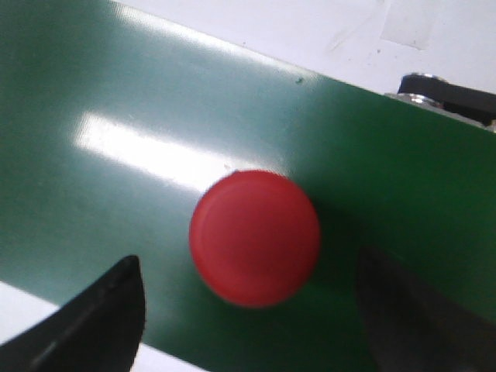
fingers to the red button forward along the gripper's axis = 8 millimeters
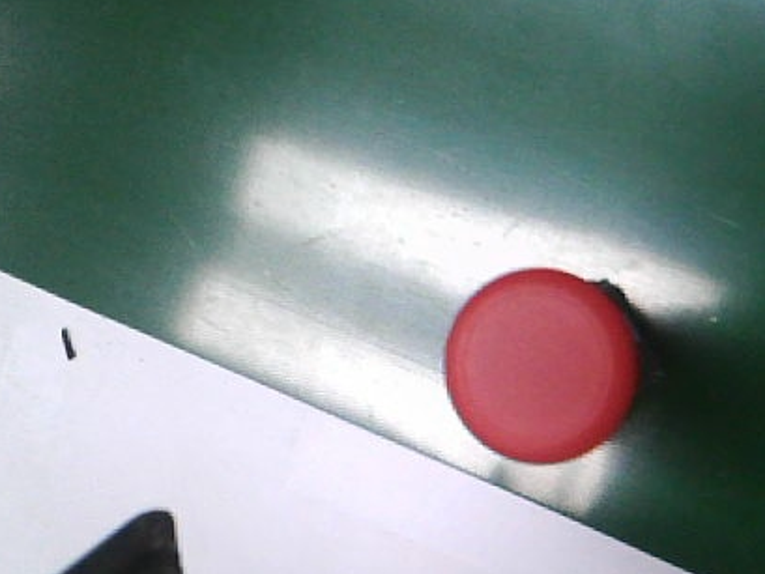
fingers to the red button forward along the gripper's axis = 45 millimeters
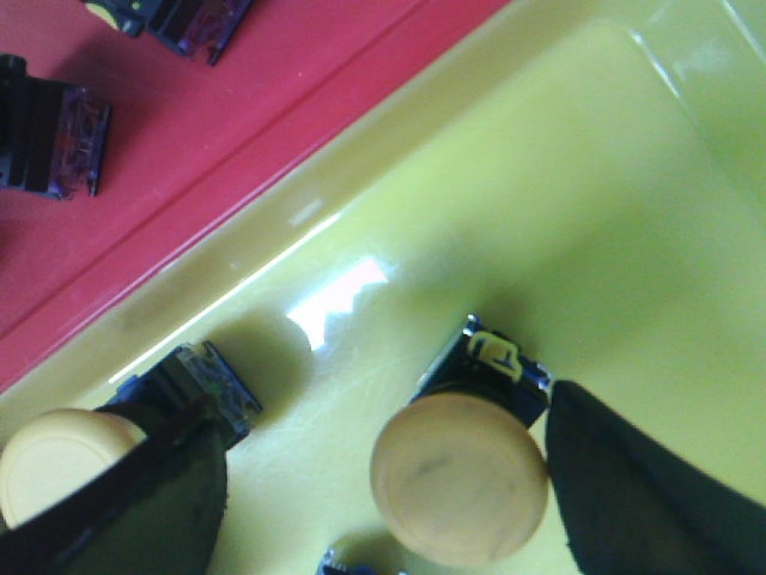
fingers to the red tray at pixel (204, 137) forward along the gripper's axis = 113 millimeters
